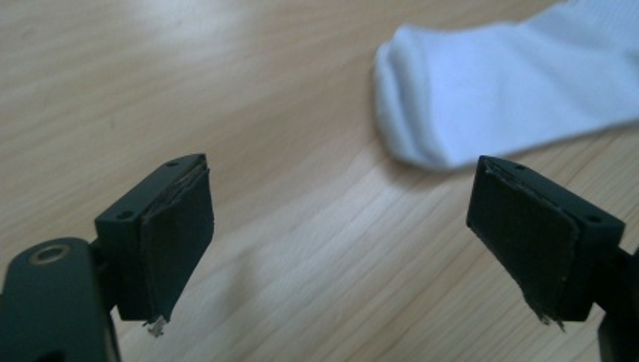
Prompt: Work out how far the spot at column 175, row 29 is from the camera's viewpoint.
Response: about 196 mm

Prompt: Estimate the distance that separates the spot at column 363, row 267 and the spot at column 549, row 30.
Response: about 193 mm

Prompt: Camera-to-spot at column 2, row 115 range?
Response: about 160 mm

Prompt: What's the depth of the spot at column 244, row 116 in this frame?
Response: about 167 mm

Prompt: Depth estimate for the spot at column 311, row 299, please.
Response: about 128 mm

Prompt: How far does the spot at column 513, row 144 sit from the spot at column 244, row 116?
Response: about 138 mm

Prompt: Estimate the distance that separates the spot at column 175, row 29 and the spot at column 311, row 299.
Response: about 175 mm

